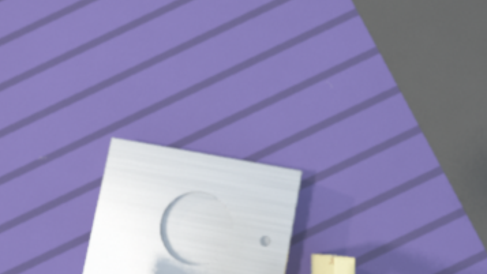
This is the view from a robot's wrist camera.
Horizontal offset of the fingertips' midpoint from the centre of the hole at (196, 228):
1 in
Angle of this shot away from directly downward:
12°
